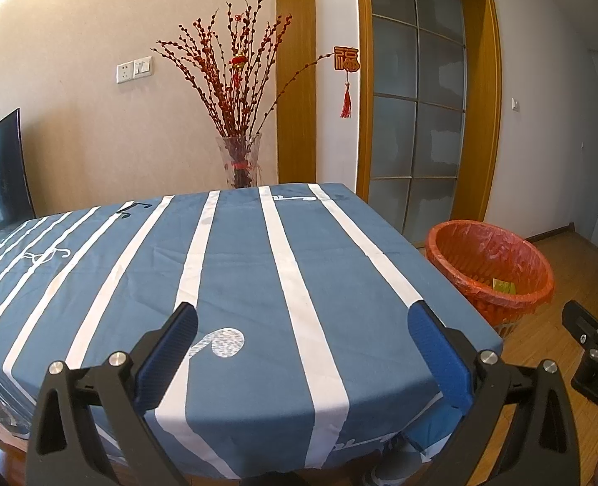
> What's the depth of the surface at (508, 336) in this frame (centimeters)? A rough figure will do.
33 cm
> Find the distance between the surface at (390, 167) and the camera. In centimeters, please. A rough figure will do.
144 cm
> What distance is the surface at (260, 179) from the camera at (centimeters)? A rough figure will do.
103 cm
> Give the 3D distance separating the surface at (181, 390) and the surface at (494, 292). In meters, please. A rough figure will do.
0.39 m
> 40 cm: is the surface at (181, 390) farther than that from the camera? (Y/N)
N
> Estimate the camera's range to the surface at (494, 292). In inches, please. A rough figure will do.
11 in
